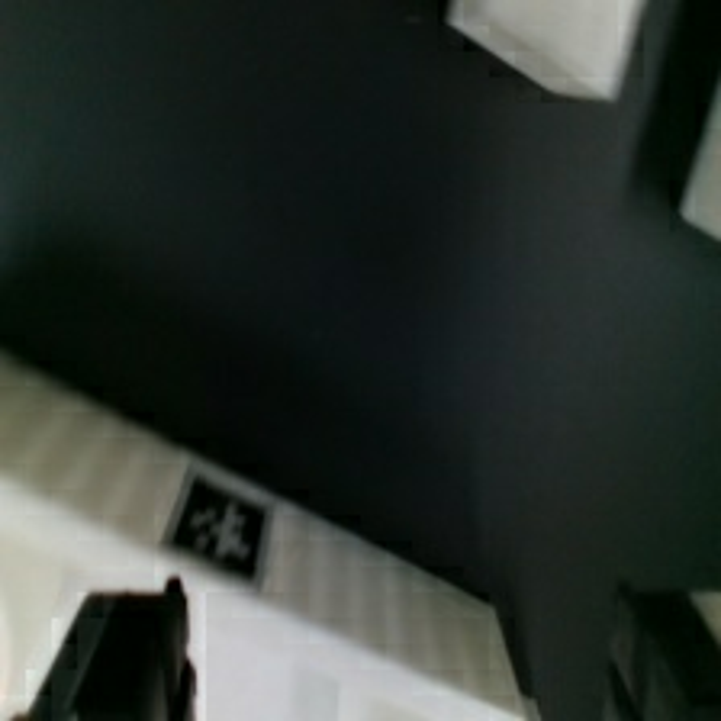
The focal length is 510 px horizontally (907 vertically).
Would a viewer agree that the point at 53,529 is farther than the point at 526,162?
No

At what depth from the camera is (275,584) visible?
12.4 cm

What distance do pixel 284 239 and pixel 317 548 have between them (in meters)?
0.048

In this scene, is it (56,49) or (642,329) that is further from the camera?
(642,329)

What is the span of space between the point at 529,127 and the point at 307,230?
0.199 ft

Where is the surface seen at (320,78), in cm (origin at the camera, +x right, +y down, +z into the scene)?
(-1.2, -3.9, 12.9)

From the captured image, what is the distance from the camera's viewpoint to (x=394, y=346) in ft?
0.466

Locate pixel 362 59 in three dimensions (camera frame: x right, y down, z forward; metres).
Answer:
(-0.001, -0.042, 0.129)

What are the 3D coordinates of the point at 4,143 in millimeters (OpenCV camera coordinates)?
(-90, -30, 127)

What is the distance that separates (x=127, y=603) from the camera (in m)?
0.076

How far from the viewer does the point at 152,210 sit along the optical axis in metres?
0.132

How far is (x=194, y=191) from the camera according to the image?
5.20 inches

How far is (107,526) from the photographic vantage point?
11.5cm

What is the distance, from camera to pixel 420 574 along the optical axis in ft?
0.500

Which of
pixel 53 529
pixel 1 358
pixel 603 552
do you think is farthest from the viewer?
pixel 603 552

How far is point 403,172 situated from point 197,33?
55 millimetres

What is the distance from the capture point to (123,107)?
0.128 meters

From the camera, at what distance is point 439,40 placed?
12.9cm

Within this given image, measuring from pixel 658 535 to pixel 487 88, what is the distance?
9.6 cm

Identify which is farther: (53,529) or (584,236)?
(584,236)

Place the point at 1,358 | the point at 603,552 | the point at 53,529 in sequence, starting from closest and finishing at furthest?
the point at 53,529
the point at 1,358
the point at 603,552

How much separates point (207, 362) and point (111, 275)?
2.7 cm

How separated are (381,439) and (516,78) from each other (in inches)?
2.59
